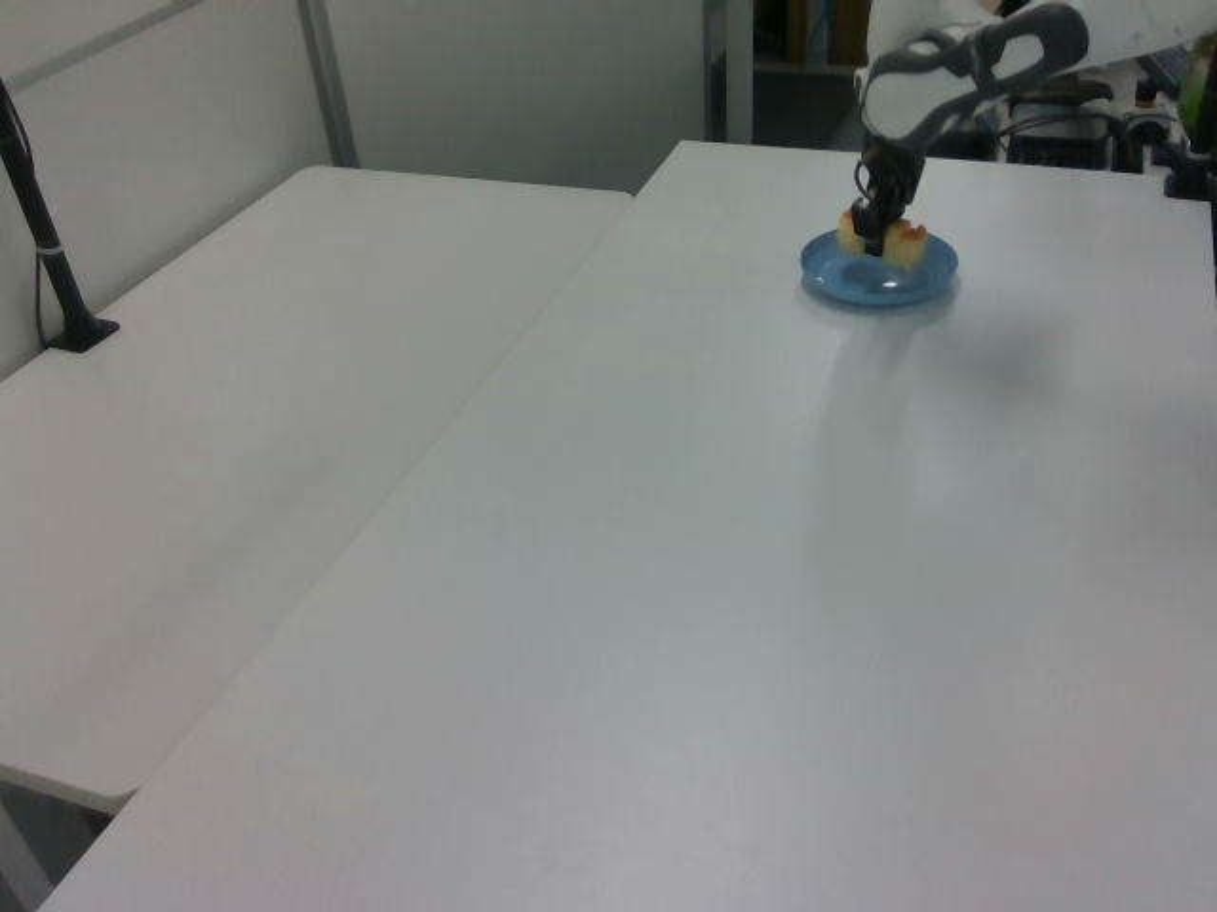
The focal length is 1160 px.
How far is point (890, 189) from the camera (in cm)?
139.4
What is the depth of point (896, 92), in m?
1.159
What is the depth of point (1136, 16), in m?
0.988
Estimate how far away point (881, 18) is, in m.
1.237
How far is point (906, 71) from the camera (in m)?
1.149
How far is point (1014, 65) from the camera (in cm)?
106.1
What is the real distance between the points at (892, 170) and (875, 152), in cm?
2.9
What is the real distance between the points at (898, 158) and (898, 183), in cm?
6.2
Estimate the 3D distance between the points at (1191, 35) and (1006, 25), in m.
0.154
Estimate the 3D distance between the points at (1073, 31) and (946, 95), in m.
0.140
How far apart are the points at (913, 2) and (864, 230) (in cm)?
29.2
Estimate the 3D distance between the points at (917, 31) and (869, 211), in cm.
22.1
